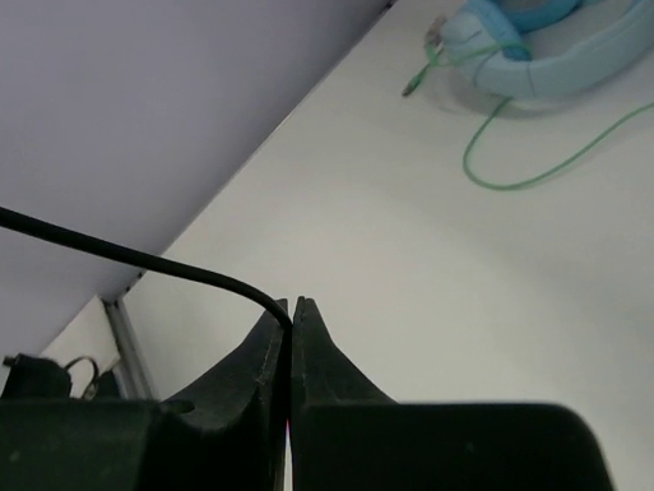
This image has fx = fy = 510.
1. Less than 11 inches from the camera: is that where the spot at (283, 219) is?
no
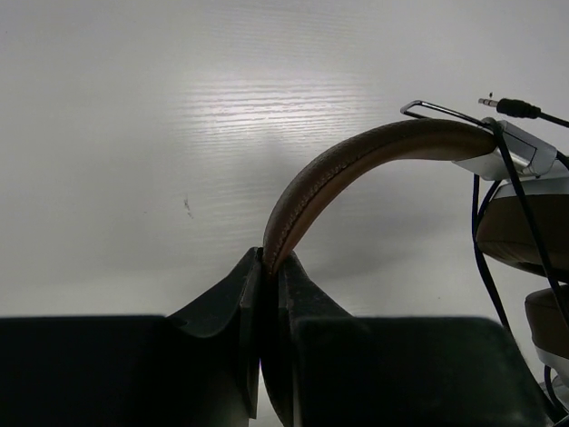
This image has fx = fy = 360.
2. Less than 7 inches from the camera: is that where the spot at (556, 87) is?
no
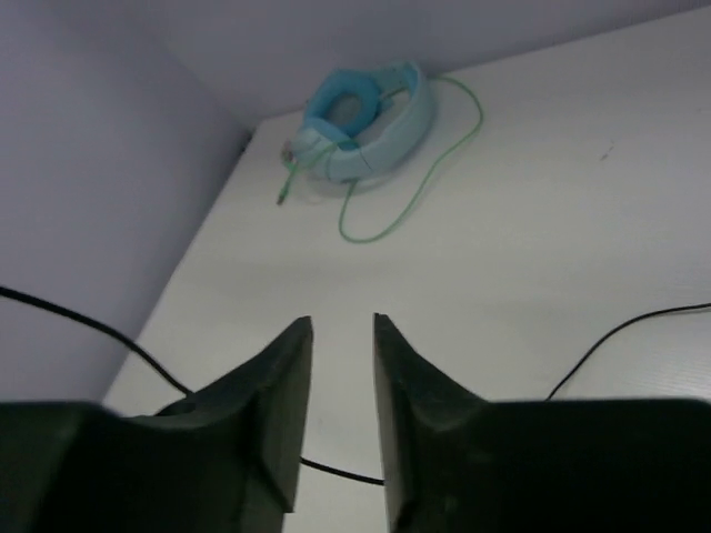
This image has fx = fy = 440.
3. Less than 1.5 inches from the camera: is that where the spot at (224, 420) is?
no
